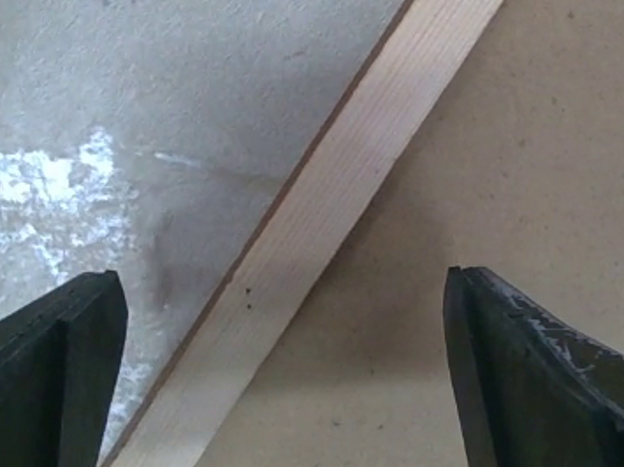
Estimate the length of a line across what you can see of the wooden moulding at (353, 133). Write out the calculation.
Real size ≈ 1.6 cm
Edges: (330, 118), (395, 161)
Apparent size = √((395 - 330)² + (161 - 118)²) = 78 px
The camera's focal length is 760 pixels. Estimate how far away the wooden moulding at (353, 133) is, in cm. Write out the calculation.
Distance from the camera = focal length · real size / apparent size = 760 · 1.6 / 78 = 15.6 cm
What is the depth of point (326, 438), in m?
0.171
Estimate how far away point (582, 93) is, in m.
0.162
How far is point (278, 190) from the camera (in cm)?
16.6
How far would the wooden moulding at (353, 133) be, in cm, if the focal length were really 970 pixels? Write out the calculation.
Distance from the camera = focal length · real size / apparent size = 970 · 1.6 / 78 = 19.9 cm
